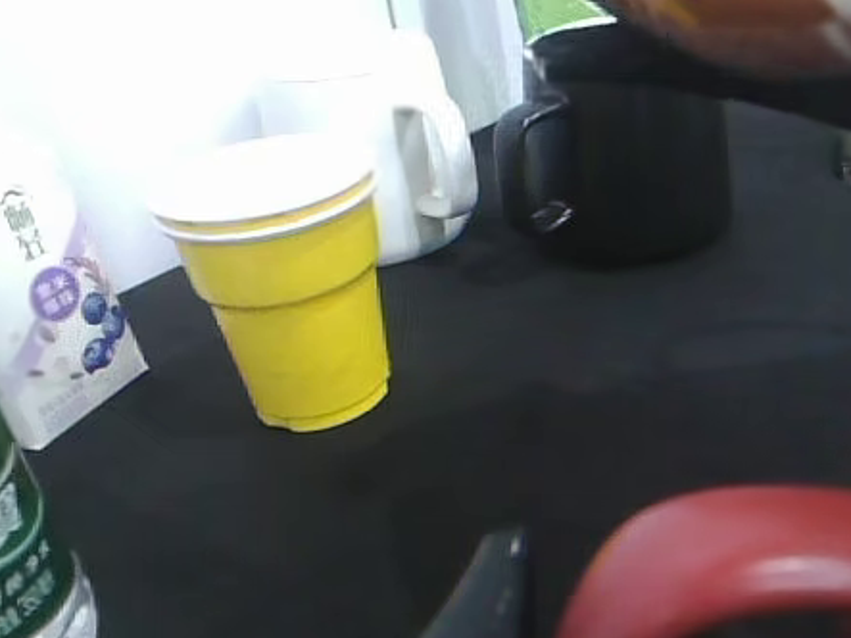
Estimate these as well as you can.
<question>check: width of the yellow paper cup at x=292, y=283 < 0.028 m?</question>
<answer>No</answer>
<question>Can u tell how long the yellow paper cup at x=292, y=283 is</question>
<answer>About 0.099 m</answer>
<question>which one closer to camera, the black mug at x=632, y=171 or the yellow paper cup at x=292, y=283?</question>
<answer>The yellow paper cup</answer>
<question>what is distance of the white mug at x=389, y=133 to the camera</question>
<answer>About 0.408 m</answer>
